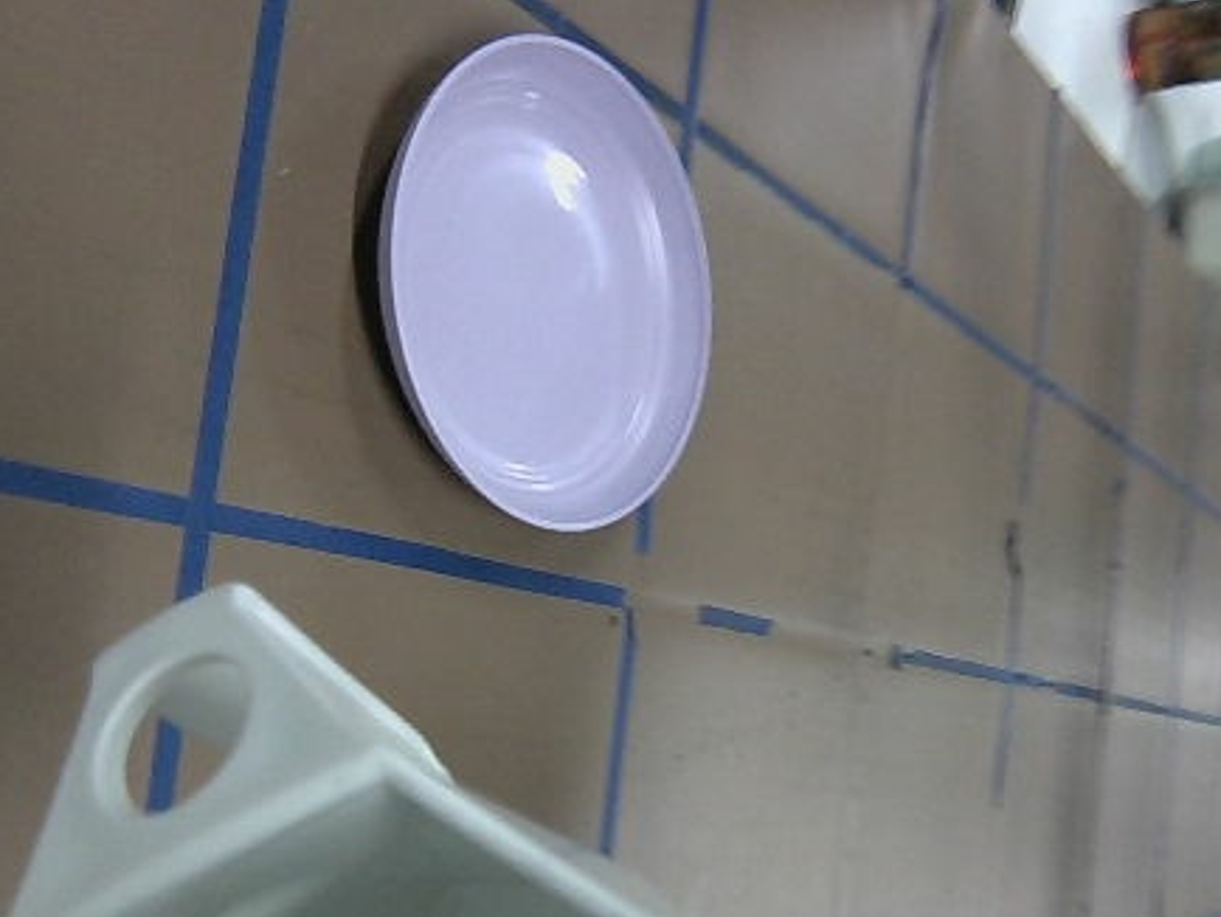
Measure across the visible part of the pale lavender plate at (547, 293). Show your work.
True size ~ 20.3 cm
Opposite edges: (489, 45), (602, 524)
Apparent size = sqrt((602 - 489)**2 + (524 - 45)**2) = 492 px
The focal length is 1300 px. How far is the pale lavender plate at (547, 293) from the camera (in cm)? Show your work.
Depth = focal length * true size / apparent size = 1300 * 20.3 / 492 = 53.6 cm
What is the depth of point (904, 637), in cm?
91.6
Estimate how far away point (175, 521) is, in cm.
42.6
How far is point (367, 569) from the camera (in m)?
0.50
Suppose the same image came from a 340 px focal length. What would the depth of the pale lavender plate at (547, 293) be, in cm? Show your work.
Depth = focal length * true size / apparent size = 340 * 20.3 / 492 = 14.0 cm
